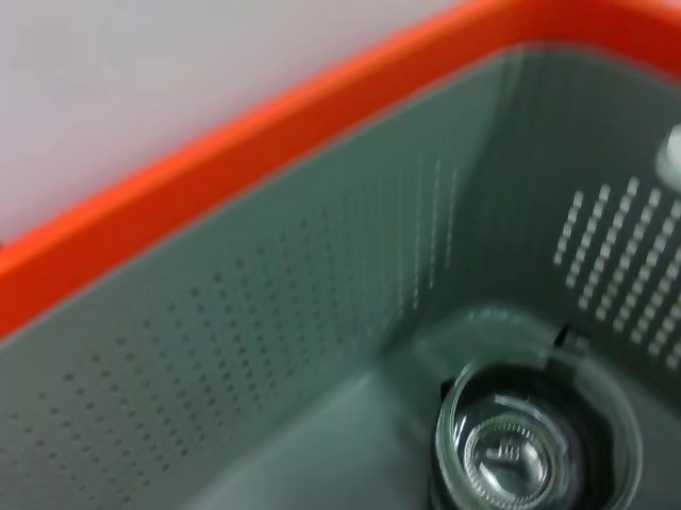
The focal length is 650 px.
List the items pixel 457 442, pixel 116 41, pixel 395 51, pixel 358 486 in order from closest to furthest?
pixel 116 41 → pixel 395 51 → pixel 457 442 → pixel 358 486

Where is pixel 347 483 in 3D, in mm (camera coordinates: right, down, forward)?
(7, 114, 328)

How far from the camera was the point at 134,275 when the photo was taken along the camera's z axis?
211 mm

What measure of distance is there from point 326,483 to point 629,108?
0.732 feet

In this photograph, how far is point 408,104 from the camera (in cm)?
24.6

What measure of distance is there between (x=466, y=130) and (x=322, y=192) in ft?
0.246

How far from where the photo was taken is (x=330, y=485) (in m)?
0.328

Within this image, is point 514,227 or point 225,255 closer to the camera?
point 225,255

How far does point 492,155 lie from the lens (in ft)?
0.983

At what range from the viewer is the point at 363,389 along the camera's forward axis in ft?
1.176

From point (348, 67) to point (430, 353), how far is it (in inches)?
7.69

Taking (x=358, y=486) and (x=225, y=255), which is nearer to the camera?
(x=225, y=255)

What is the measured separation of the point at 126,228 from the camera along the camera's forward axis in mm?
198

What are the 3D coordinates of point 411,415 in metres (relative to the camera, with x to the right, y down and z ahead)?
(0.041, 0.084, 0.347)

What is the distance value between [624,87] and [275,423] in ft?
0.743

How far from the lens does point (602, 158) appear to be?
0.285m

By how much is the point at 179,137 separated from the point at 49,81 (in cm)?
4.7

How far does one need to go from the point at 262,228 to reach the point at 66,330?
0.074 metres

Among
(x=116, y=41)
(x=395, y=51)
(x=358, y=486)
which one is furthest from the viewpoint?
(x=358, y=486)

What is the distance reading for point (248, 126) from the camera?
0.208 m

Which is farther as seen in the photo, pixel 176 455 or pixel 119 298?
pixel 176 455

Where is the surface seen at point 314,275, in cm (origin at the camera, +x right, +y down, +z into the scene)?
(-0.8, 0.7, 27.8)

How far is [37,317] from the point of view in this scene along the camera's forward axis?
7.80 inches
